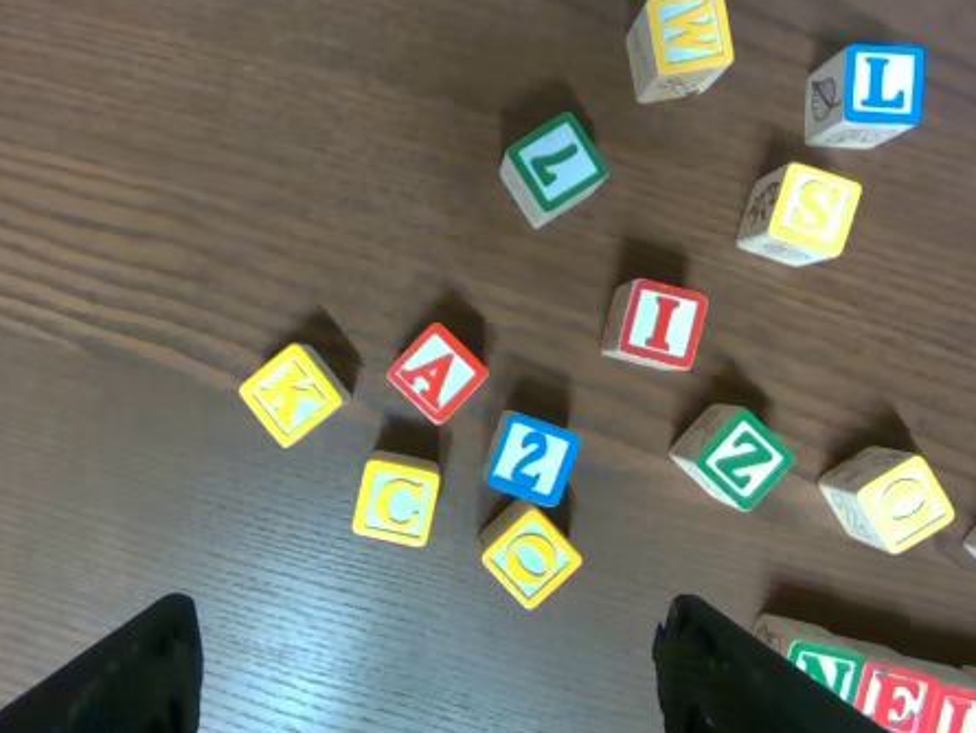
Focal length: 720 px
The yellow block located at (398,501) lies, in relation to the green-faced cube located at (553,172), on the left side of it in the image.
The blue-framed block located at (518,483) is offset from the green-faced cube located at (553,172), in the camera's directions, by 13 mm left, 120 mm down and 3 mm forward.
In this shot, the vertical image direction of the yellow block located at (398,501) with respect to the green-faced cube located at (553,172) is down.
